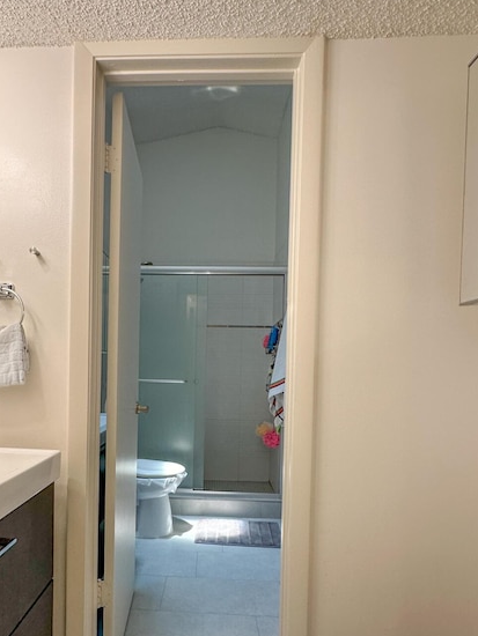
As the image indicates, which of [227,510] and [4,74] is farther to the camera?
[227,510]

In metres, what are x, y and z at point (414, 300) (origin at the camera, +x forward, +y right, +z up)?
(1.38, 0.51, 0.04)

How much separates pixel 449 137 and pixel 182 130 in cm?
270

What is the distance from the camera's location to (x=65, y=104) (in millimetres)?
1381

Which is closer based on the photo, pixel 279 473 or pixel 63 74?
pixel 63 74

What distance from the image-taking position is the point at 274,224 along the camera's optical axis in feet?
12.2

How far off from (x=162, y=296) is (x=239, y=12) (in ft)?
7.81

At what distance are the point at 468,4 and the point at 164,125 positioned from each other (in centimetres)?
262

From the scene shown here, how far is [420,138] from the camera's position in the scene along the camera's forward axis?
1.43 m

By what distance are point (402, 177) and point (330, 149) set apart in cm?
23

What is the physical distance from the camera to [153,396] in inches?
134

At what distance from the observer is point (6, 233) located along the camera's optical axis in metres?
1.33

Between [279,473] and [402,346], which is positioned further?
[279,473]

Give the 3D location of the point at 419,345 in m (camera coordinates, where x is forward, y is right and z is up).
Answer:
(1.37, 0.53, -0.09)

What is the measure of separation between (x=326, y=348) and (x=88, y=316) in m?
0.73

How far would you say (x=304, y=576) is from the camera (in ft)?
4.07

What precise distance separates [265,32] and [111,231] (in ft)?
2.42

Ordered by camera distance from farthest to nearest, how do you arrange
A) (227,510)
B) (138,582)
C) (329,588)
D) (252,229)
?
(252,229)
(227,510)
(138,582)
(329,588)

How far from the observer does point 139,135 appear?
3.65m

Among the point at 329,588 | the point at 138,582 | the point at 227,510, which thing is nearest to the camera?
the point at 329,588

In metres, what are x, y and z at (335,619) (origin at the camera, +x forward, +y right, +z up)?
(1.24, 0.29, -0.91)

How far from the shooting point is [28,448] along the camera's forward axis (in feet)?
4.10

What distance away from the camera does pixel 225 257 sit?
3710 millimetres
